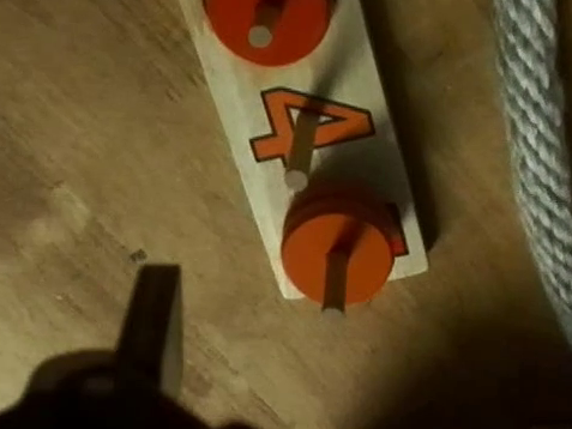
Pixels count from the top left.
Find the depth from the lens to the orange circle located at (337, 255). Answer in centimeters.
27.7 cm from the camera.

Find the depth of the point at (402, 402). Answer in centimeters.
34.8 cm from the camera.

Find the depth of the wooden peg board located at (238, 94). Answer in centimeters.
27.6 cm from the camera.

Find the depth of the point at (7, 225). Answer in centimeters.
32.1 cm from the camera.

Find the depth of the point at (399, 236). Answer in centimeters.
29.7 cm from the camera.

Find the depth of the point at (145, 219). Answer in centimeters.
31.6 cm from the camera.

